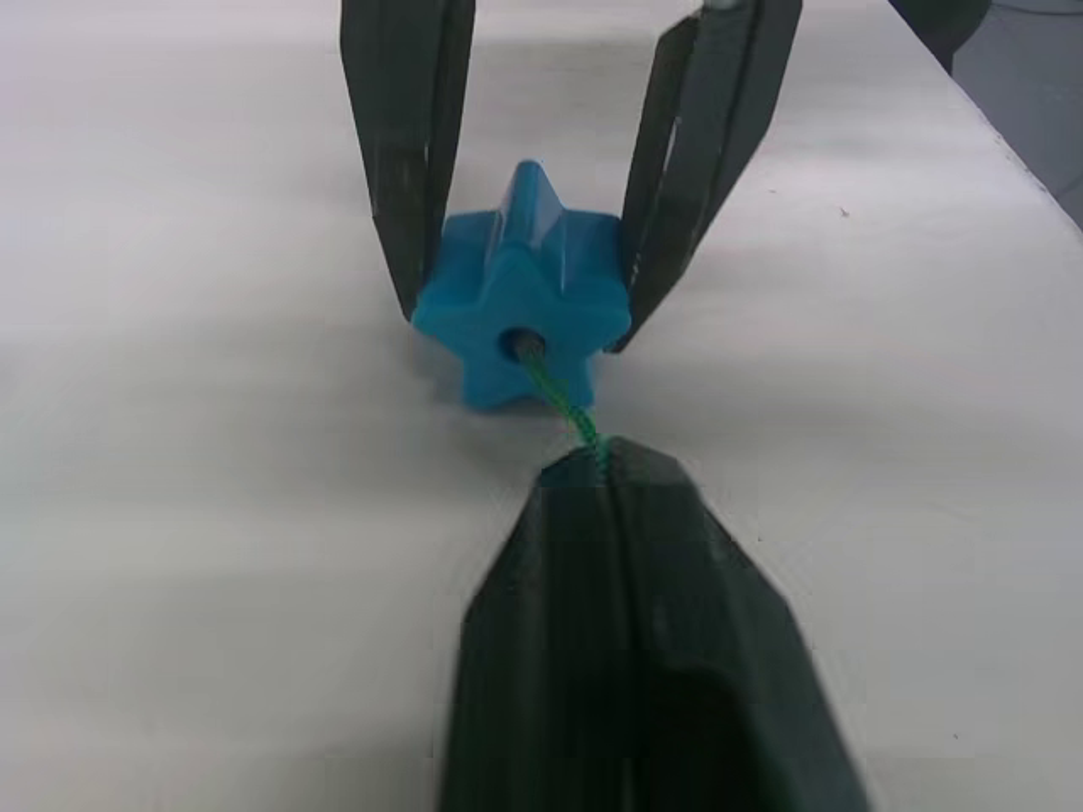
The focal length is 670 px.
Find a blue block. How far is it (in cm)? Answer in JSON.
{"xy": [532, 266], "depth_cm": 9.1}
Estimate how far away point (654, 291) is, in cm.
10.3
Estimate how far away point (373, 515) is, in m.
0.109
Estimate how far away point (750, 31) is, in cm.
8.4
